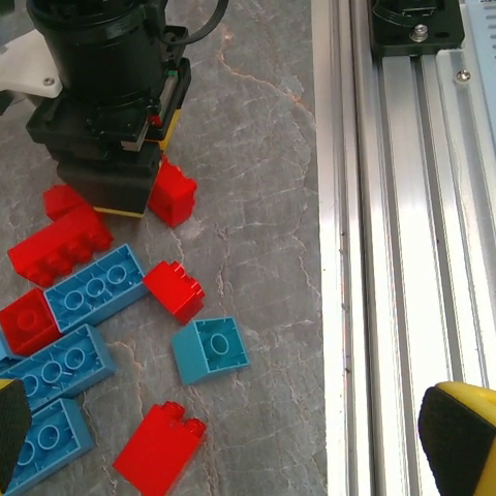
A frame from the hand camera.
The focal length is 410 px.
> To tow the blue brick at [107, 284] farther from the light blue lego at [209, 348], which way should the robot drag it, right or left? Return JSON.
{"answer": "left"}
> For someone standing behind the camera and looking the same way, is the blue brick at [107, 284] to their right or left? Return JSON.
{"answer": "left"}
